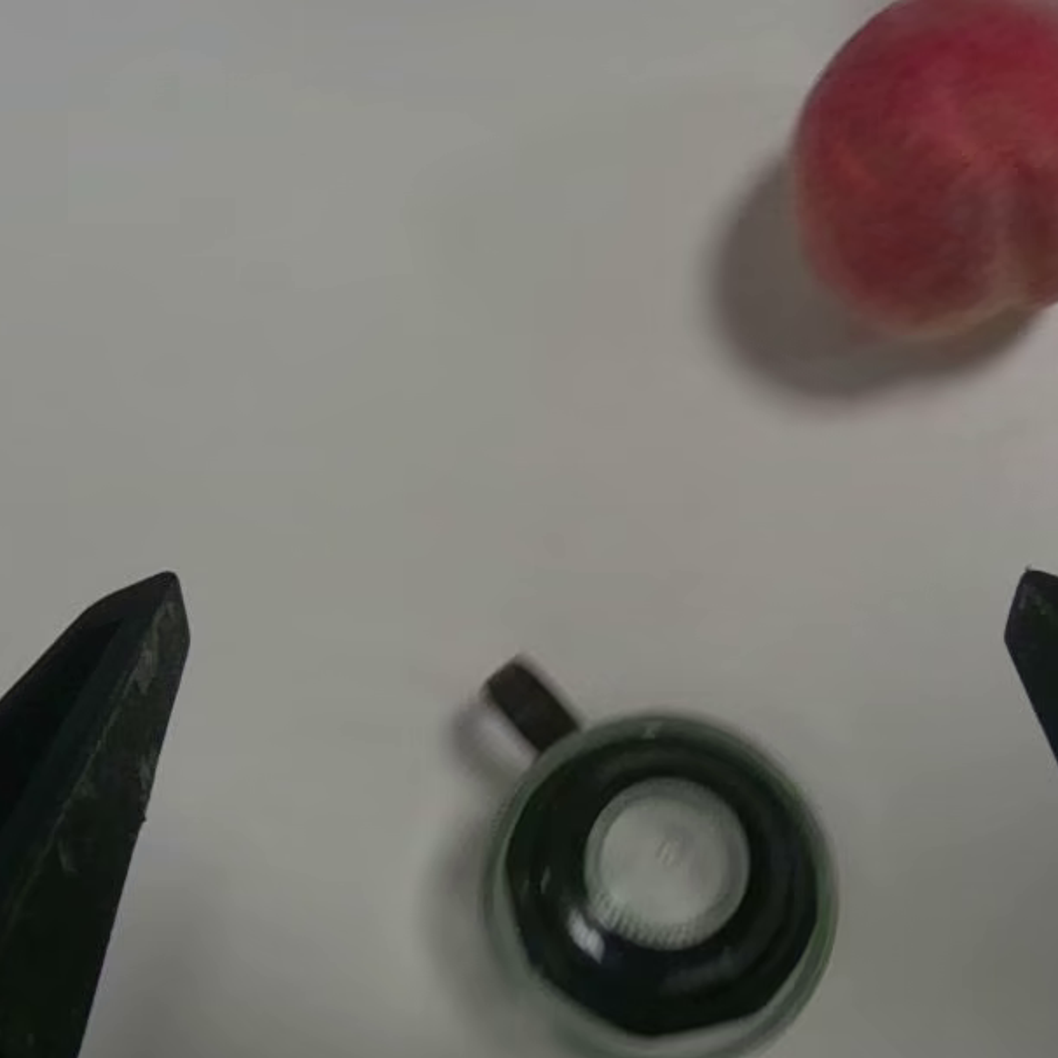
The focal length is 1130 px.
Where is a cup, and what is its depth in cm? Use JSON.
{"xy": [662, 882], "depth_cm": 24.2}
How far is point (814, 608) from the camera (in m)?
0.28
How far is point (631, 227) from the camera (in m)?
0.30
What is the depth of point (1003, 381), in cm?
27.8
